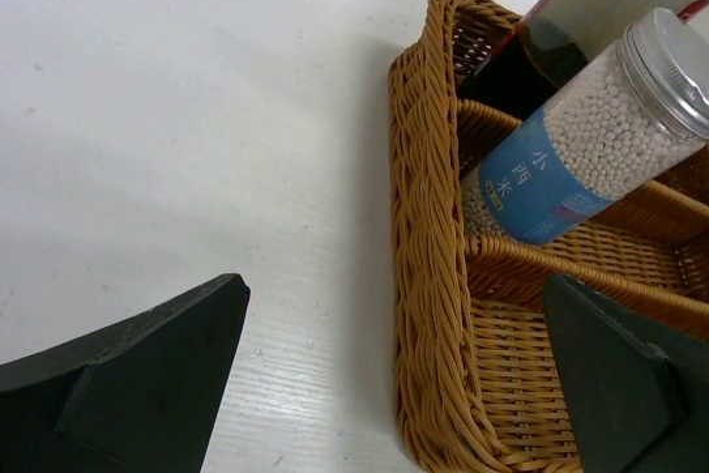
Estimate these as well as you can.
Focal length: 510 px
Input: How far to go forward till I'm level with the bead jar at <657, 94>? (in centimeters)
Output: That'd be 8.0 cm.
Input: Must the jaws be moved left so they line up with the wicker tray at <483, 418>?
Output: No
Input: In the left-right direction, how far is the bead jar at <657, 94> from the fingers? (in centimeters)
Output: Close to 10.0 cm right.
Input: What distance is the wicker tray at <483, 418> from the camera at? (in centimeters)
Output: About 19.0 cm.
